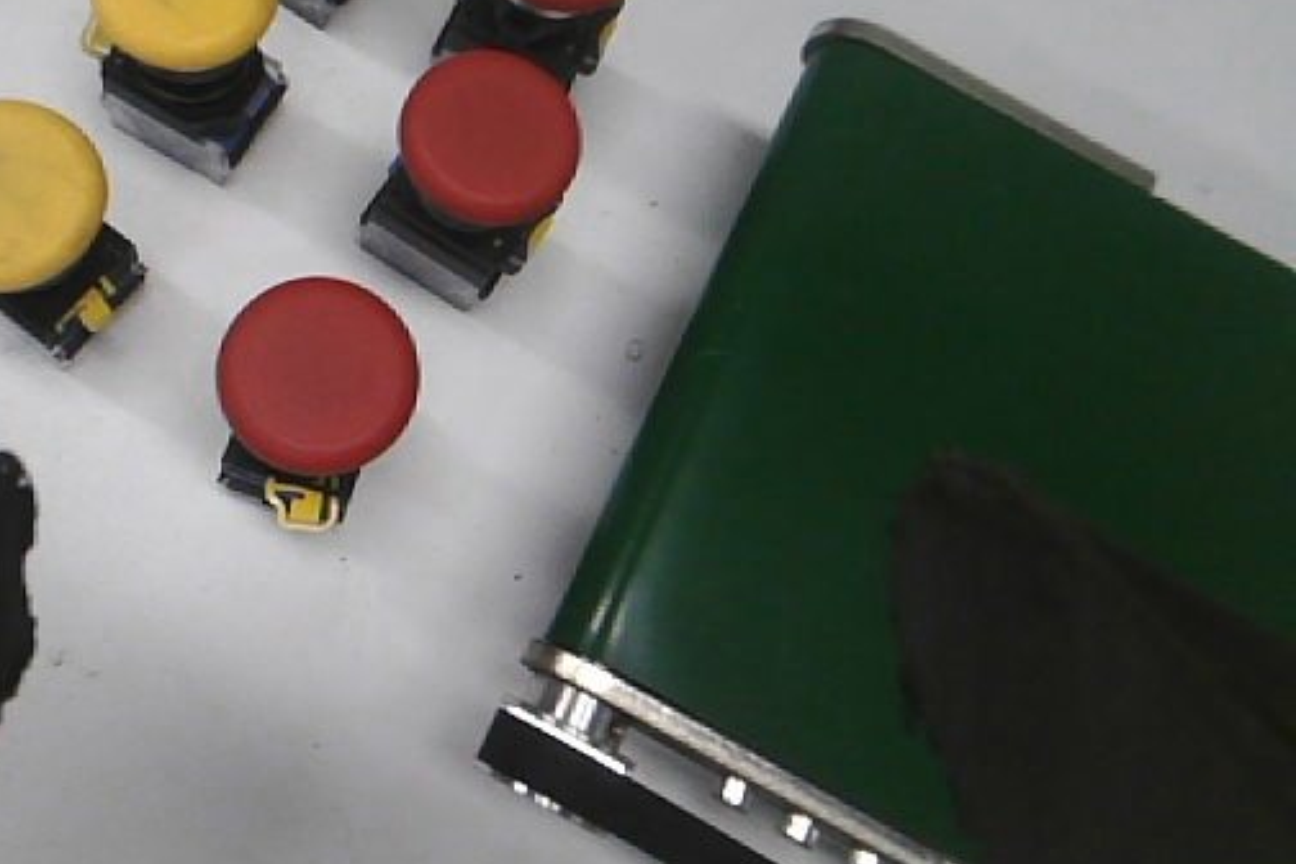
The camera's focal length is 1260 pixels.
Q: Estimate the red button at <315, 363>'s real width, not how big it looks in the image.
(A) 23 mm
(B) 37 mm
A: (B) 37 mm
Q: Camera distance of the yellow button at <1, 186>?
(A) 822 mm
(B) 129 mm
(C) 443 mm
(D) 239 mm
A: (D) 239 mm
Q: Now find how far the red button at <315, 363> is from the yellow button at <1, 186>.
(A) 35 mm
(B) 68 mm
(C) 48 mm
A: (B) 68 mm
